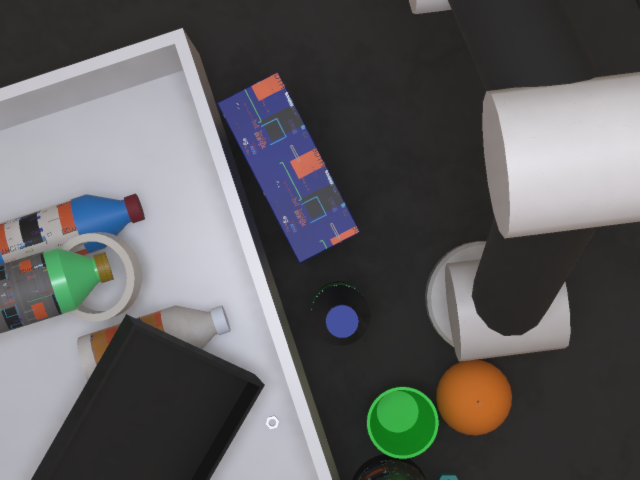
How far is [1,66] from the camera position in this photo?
1.401 m

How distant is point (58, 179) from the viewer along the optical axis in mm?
1398

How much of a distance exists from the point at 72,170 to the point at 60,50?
0.441ft

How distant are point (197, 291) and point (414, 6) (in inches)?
22.40

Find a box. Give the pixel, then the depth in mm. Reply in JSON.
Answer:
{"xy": [288, 167], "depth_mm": 1171}

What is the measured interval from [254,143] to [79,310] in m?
0.291

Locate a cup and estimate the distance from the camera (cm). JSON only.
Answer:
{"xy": [402, 422], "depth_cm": 139.6}

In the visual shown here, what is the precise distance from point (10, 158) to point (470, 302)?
1.824 ft

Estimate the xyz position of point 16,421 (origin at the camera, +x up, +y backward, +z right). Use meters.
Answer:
(-0.201, -1.397, -0.337)

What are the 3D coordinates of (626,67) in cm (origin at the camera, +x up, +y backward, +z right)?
(19.2, -140.1, 34.1)

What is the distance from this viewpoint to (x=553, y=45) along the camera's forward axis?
814mm

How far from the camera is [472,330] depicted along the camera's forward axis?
3.830 ft

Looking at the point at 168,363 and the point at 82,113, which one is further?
the point at 82,113

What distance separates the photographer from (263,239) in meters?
1.401

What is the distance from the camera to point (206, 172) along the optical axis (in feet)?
4.586

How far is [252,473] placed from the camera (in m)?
1.397

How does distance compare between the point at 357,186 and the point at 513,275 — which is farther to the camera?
the point at 357,186

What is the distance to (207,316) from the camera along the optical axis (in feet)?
4.450

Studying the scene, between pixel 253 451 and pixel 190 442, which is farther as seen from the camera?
pixel 253 451
